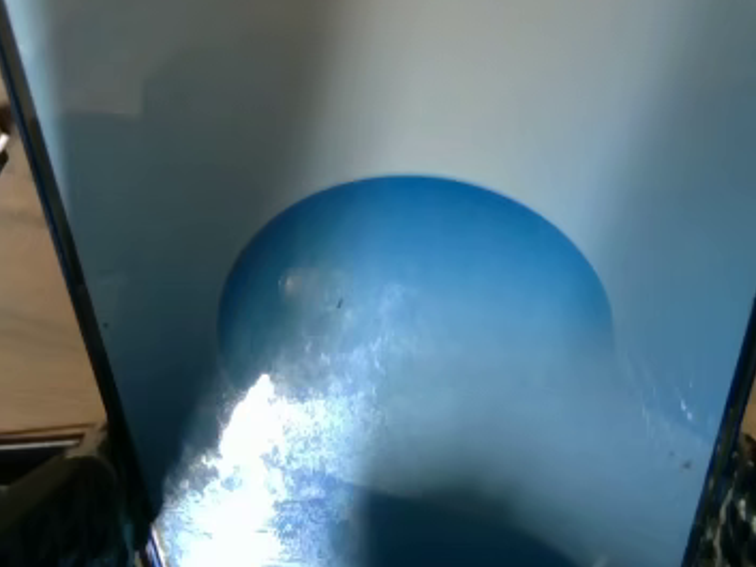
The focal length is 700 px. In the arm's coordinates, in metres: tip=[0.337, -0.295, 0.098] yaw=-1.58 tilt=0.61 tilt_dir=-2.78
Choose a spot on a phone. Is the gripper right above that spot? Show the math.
Phone: pixel (425, 84)
Spot straight below the gripper: (421, 472)
Error right in the picture ≈ 0.007 m
Error up in the picture ≈ 0.049 m
Picture right, in the arm's axes = (cos(yaw), sin(yaw)) = (cos(-1.58), sin(-1.58)) = (-0.009, -1.000)
Picture up, in the arm's axes = (-sin(yaw), cos(yaw)) = (1.000, -0.009)
Move = error right · picture right + error up · picture up = 0.007 · (-0.009, -1.000) + 0.049 · (1.000, -0.009) = (0.049, -0.007) m
New position = tip + move = (0.337, -0.295) + (0.049, -0.007) = (0.386, -0.302) m
Distance to move = √(0.049² + (-0.007)²) = 0.049 m
Lined up (within 0.02 m)? 0.049 ≥ 0.02, so no
